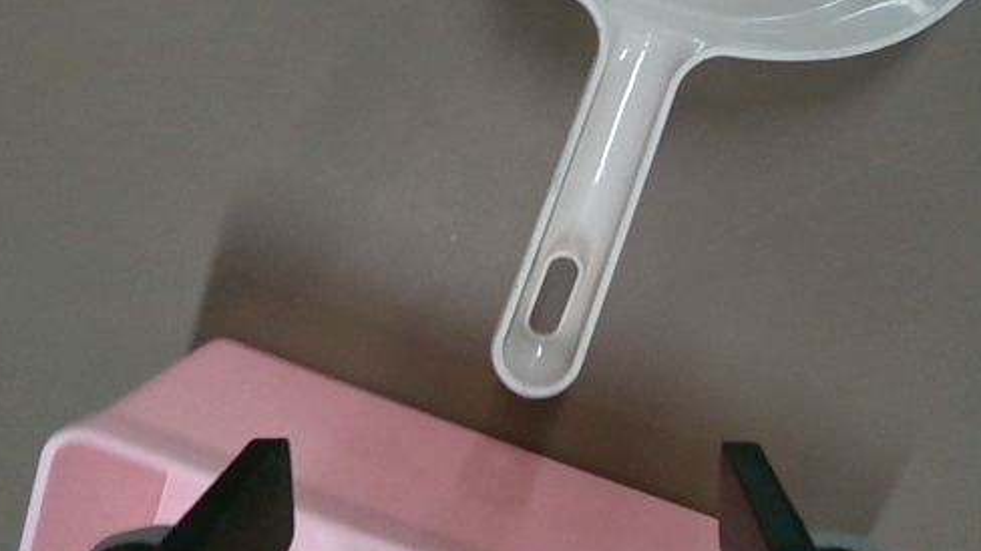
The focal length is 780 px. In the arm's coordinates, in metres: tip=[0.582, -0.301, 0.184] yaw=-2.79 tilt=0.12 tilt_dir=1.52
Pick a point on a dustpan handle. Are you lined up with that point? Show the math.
Dustpan handle: pixel (561, 320)
Where the gripper would land: (537, 320)
Error right in the image ≈ 0.009 m
Error up in the image ≈ -0.002 m
Image right, in the arm's axes = (cos(yaw), sin(yaw)) = (cos(-2.79), sin(-2.79)) = (-0.939, -0.344)
Image up, in the arm's axes = (-sin(yaw), cos(yaw)) = (0.344, -0.939)
Move = error right × image right + error up × image up = 0.009 × (-0.939, -0.344) + (-0.002) × (0.344, -0.939) = (-0.009, -0.001) m
Target = tip + move = (0.582, -0.301) + (-0.009, -0.001) = (0.573, -0.302) m
Distance to move = √((-0.009)² + (-0.001)²) = 0.009 m
Lined up (within 0.02 m)? 0.009 < 0.02, so yes
